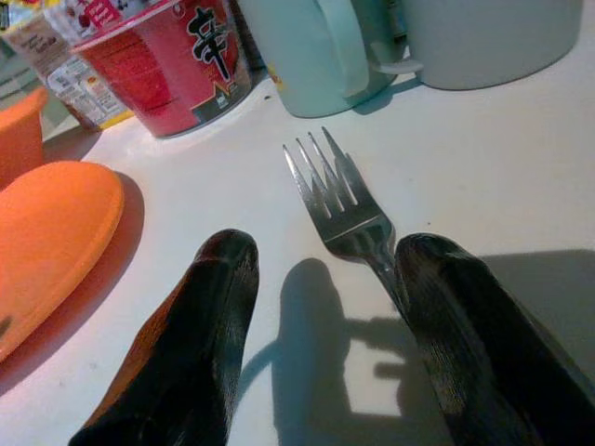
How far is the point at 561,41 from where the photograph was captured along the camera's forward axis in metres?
0.17

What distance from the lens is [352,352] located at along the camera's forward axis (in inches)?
4.32

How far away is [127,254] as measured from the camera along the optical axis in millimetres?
197

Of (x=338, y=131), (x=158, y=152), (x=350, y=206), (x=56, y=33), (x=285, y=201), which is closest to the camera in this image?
(x=350, y=206)

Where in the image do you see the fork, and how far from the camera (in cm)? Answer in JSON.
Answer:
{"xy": [344, 208], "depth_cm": 15.2}

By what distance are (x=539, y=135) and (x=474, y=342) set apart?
0.373 feet

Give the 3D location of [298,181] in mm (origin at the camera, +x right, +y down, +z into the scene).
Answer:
(1, -18, 181)

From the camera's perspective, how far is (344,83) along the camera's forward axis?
0.20m

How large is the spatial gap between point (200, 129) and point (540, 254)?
25.1 centimetres

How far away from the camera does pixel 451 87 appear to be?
190 millimetres

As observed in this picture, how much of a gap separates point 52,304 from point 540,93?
0.23 meters

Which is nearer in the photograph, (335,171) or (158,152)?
(335,171)

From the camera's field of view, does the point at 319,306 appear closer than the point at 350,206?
Yes

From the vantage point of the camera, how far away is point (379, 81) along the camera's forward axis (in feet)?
0.68

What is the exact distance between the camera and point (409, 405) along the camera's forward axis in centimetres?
9.4

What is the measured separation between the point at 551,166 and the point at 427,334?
8.5 cm

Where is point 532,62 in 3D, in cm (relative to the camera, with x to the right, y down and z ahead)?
(10.7, -7.1, 17.0)

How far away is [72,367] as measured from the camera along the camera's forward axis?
151 millimetres
